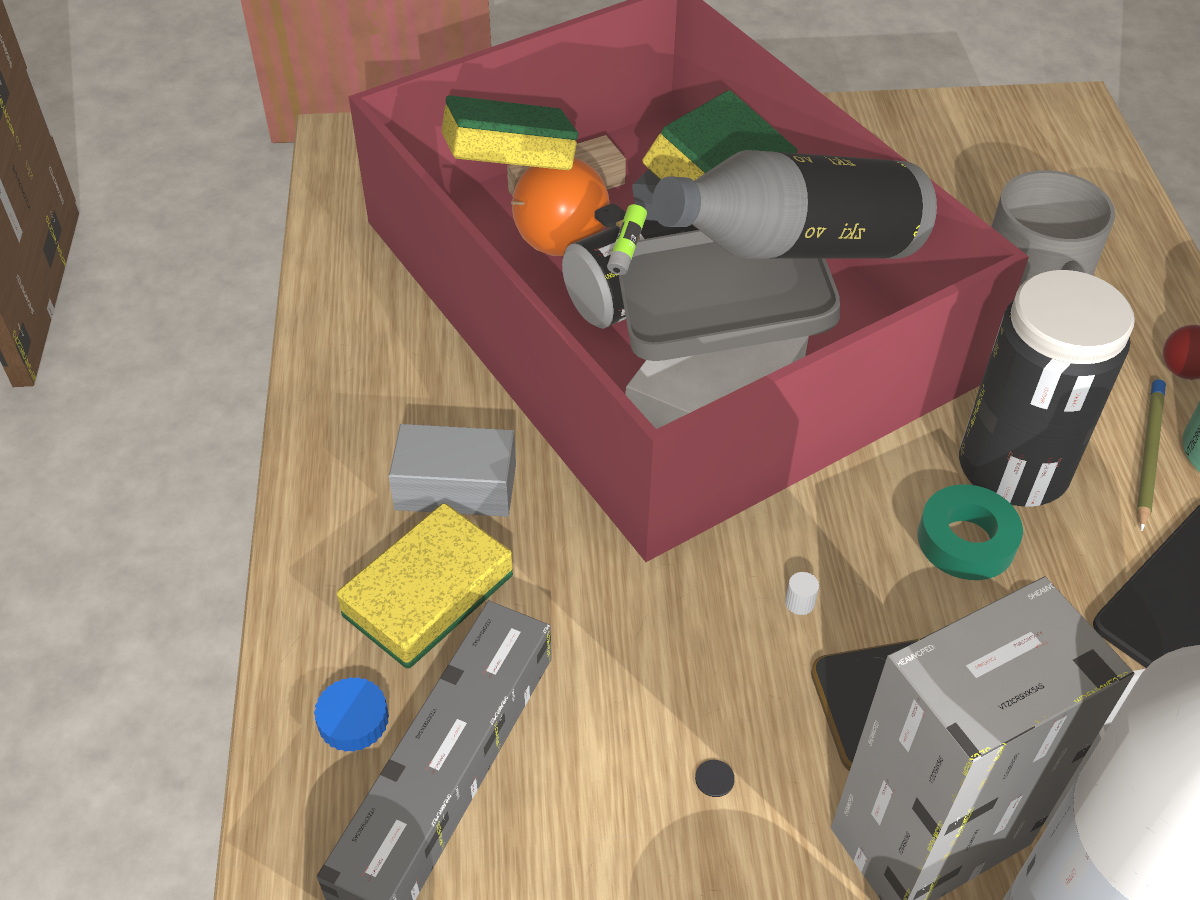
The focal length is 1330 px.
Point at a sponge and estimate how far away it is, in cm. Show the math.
Position in the image: (425, 584)
Edge pixels: (367, 635), (482, 531)
Apparent span = sqrt((482 - 367)^2 + (635 - 531)^2) = 155 px
True span ≈ 9.7 cm
Distance = focal length * true span / apparent span = 1330 * 9.7 / 155 = 83.2 cm
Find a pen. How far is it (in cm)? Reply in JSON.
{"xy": [1151, 451], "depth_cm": 91.3}
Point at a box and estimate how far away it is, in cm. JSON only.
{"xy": [974, 742], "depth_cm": 57.4}
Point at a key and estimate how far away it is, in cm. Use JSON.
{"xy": [610, 216], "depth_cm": 97.3}
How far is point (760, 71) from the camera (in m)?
1.04
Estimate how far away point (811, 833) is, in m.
0.74
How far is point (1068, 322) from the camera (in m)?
0.79
